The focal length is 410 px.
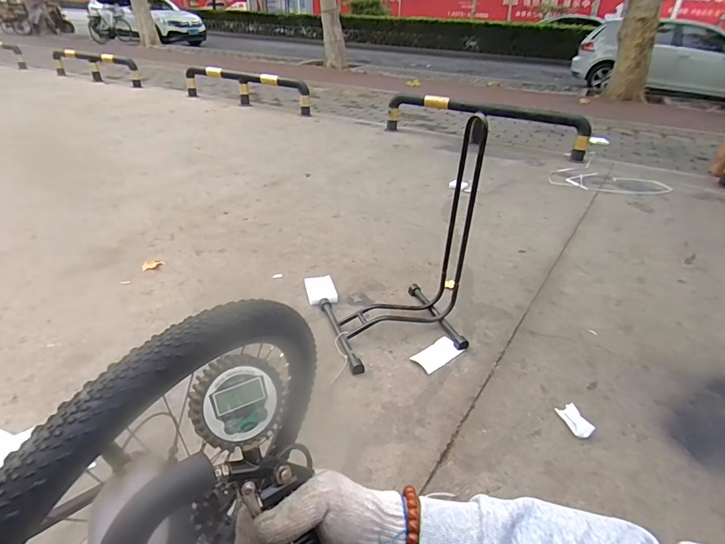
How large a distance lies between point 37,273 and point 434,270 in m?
1.739

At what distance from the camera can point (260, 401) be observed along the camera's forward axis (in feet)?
1.112

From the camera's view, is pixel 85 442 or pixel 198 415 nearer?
pixel 198 415

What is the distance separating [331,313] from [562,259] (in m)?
1.289

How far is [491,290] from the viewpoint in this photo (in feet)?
6.025

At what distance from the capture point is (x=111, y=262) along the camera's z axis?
1926mm

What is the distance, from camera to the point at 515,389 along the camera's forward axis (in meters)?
1.321

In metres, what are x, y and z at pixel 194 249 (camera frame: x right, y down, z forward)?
(-0.832, -0.110, 2.040)

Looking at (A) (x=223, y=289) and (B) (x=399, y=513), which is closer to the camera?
(B) (x=399, y=513)

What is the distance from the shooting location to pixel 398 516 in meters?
0.365

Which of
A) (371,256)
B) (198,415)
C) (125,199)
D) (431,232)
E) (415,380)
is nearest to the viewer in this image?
(198,415)

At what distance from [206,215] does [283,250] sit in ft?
2.173

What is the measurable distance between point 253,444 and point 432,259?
173.7 cm

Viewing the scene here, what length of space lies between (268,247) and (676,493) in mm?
1795

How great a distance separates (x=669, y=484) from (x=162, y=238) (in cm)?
225.5

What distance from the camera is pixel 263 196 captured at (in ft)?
8.687

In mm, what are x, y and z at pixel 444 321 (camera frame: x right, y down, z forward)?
(316, 190, 1589)

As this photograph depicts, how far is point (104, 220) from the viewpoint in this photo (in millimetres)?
2283

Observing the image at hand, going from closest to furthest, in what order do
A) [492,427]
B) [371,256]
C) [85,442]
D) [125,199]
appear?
1. [85,442]
2. [492,427]
3. [371,256]
4. [125,199]

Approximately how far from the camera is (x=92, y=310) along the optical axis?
1.603 meters

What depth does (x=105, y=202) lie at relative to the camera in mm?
2507

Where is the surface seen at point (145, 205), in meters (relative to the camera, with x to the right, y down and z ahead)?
(-1.309, -0.402, 2.486)

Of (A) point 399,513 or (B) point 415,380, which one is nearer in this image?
(A) point 399,513
